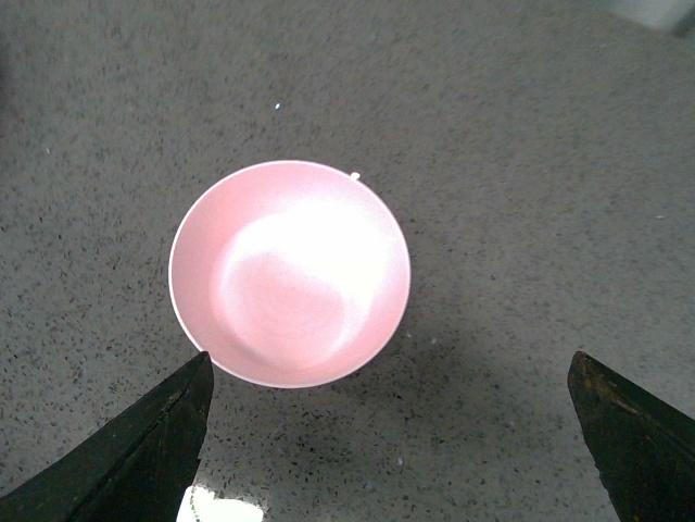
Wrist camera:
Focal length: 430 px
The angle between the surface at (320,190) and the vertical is 25 deg.
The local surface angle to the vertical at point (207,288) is 23 deg.
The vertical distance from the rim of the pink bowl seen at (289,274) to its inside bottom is 1.7 inches.
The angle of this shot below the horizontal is 68 deg.
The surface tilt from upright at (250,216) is 24 deg.
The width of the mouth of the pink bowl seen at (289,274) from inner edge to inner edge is 4.5 inches.
